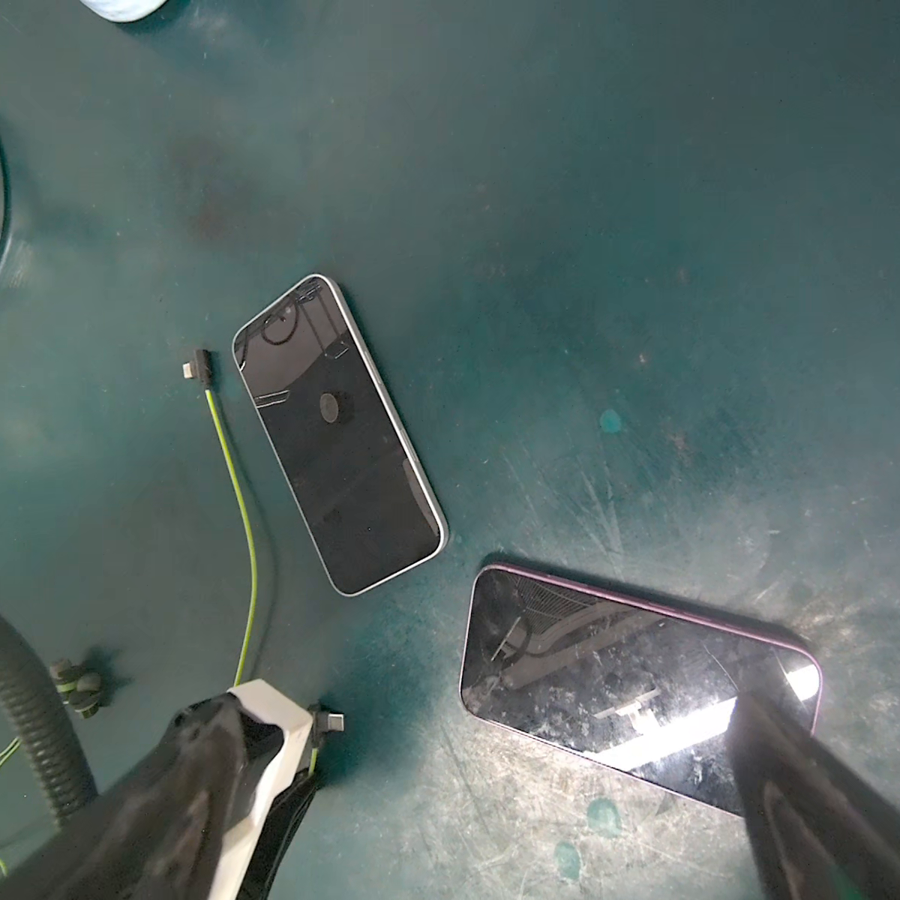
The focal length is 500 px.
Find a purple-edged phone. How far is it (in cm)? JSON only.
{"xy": [616, 676], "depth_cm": 22.8}
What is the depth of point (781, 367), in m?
0.209
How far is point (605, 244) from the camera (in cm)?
22.9
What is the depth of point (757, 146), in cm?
20.9
